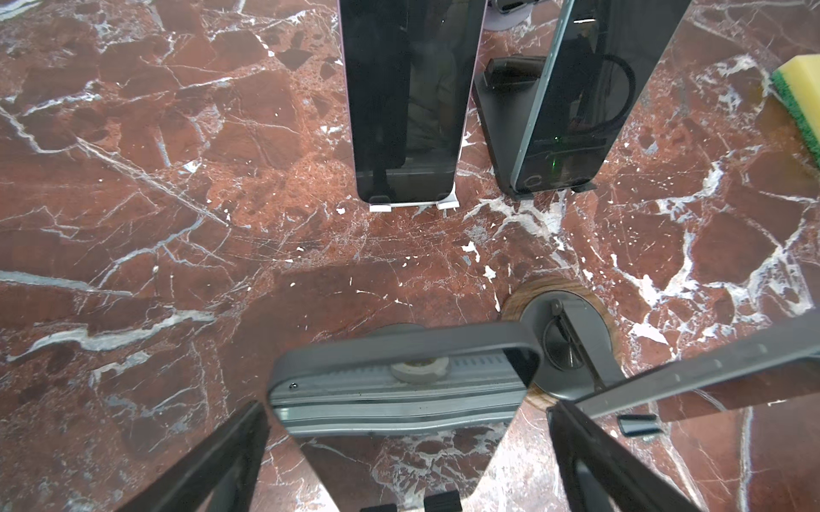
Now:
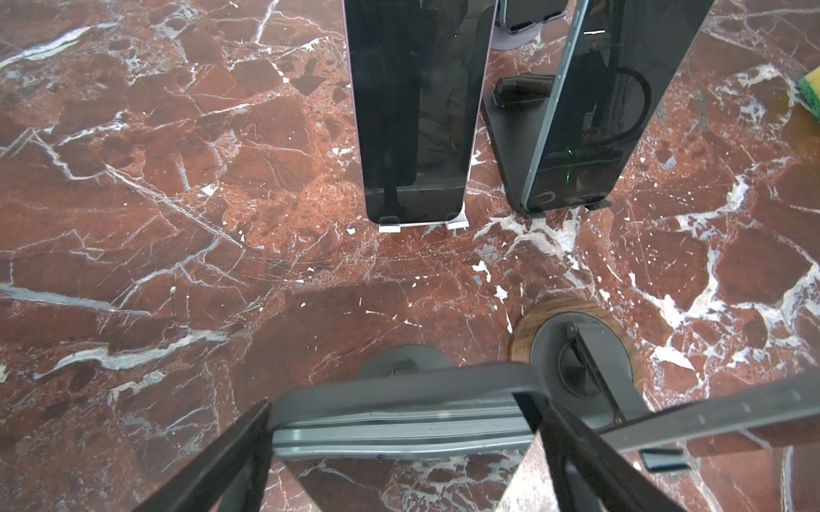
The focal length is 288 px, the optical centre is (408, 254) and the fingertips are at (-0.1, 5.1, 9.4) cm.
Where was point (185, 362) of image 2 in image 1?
[171, 343]
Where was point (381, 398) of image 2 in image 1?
[377, 354]
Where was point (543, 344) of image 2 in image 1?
[529, 321]
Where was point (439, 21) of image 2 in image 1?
[428, 5]
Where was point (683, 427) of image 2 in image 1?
[660, 386]
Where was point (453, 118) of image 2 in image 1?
[442, 104]
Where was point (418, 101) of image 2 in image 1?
[408, 84]
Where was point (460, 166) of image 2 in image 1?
[449, 150]
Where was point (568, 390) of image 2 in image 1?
[552, 364]
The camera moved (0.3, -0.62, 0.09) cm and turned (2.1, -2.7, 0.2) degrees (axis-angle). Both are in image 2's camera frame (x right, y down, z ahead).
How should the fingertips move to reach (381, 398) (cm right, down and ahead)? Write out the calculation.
Same point in image 1: (377, 354)
Lens distortion: small, but non-square pixels can throw off triangulation
Depth ≈ 6.6 cm
Right of the camera ≈ -0.6 cm
Down from the camera ≈ 3.1 cm
From the fingertips = (right, down, depth) - fingertips = (-0.6, 3.1, 6.6) - (-0.1, 5.1, 9.4) = (-0.5, -2.0, -2.8) cm
Between the fingers? no
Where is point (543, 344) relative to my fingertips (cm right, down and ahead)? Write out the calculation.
Same point in image 1: (529, 321)
Lens distortion: small, but non-square pixels can throw off triangulation
Depth ≈ 20.4 cm
Right of the camera ≈ 9.5 cm
Down from the camera ≈ 5.9 cm
From the fingertips = (right, down, depth) - fingertips = (9.5, 5.9, 20.4) - (-0.1, 5.1, 9.4) = (9.6, 0.8, 11.0) cm
Between the fingers? no
